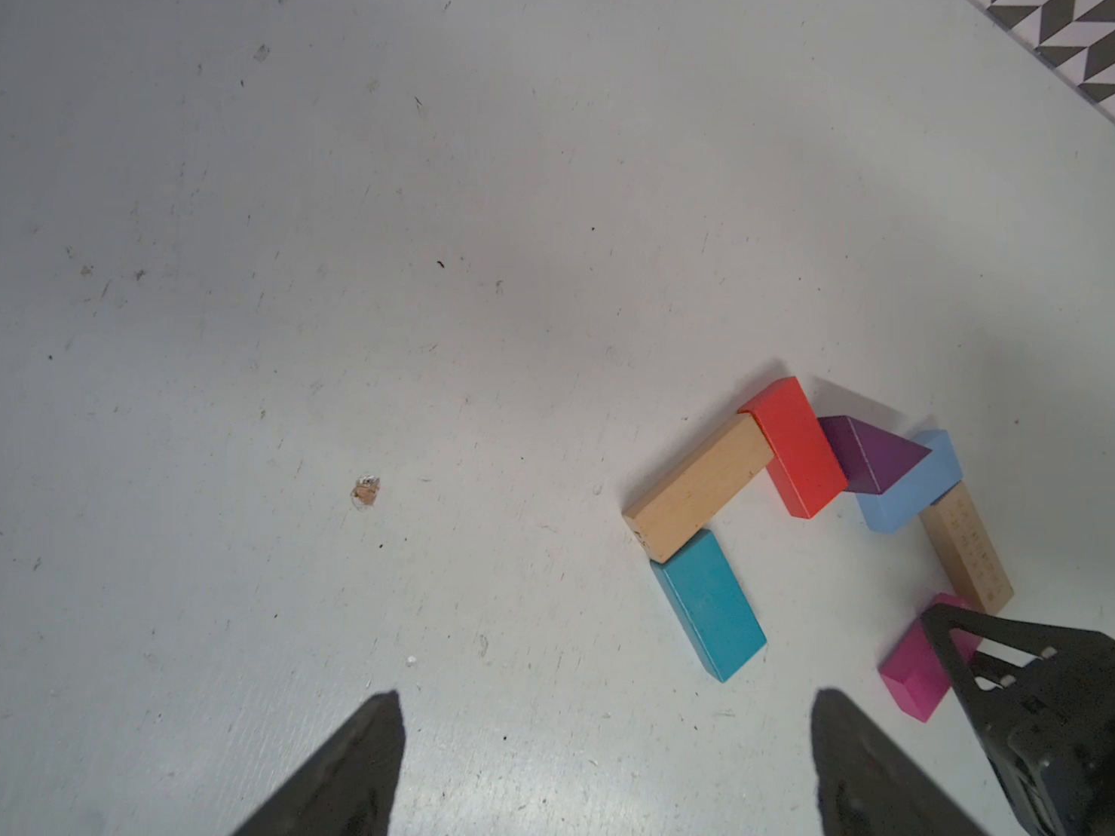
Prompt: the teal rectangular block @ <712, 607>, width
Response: The breadth of the teal rectangular block @ <712, 607> is about 3.2 cm.

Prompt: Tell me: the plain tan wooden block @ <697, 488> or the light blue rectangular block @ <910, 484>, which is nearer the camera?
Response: Comparing how far the plain tan wooden block @ <697, 488> and the light blue rectangular block @ <910, 484> are from the camera, the nearer is the plain tan wooden block.

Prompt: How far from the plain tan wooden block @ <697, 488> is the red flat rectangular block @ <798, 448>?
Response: A string stretched from the red flat rectangular block @ <798, 448> to the plain tan wooden block @ <697, 488> would measure 5.9 cm.

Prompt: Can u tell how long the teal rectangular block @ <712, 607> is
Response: The estimated length of the teal rectangular block @ <712, 607> is 6.0 cm.

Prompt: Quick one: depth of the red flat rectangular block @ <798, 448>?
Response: Relative to the camera, the red flat rectangular block @ <798, 448> sits at a depth of 24.9 cm.

